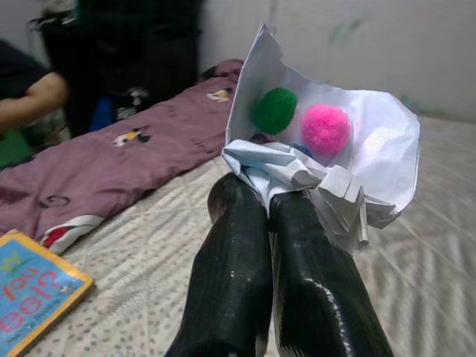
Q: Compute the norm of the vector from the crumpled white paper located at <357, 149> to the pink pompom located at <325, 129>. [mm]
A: Roughly 19 mm.
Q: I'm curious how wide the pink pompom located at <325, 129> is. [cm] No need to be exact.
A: Roughly 2 cm.
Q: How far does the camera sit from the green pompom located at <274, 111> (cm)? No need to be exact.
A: Roughly 12 cm.
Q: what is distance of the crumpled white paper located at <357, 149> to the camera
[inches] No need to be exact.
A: Roughly 5 in.
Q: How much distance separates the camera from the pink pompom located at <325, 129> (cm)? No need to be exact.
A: Roughly 12 cm.
